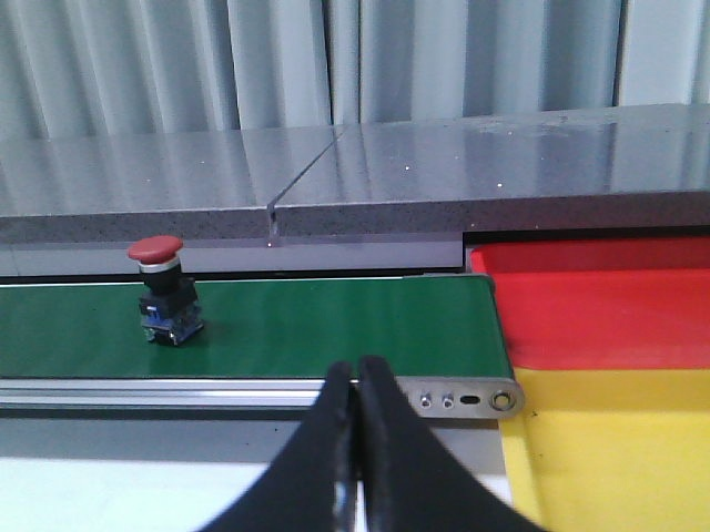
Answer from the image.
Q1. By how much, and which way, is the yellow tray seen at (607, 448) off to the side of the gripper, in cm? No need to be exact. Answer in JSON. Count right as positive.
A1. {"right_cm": 17}

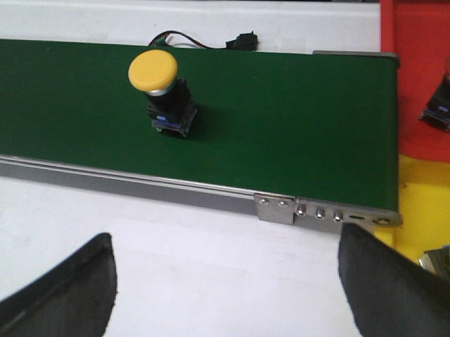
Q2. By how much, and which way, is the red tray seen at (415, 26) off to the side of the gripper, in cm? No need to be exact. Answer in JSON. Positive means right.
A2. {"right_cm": 22}

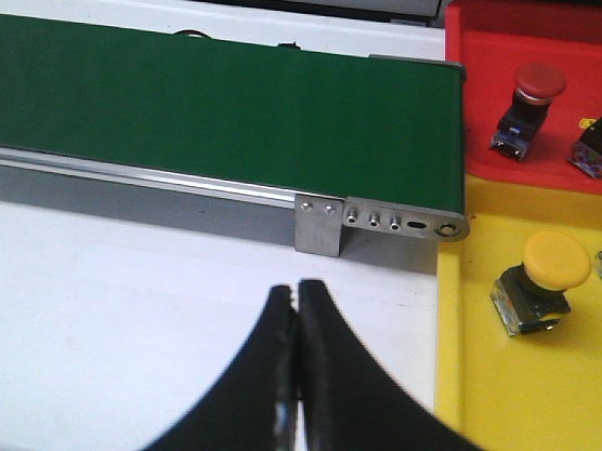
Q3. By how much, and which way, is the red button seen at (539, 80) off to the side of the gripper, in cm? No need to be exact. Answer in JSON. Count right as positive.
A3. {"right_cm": 18}

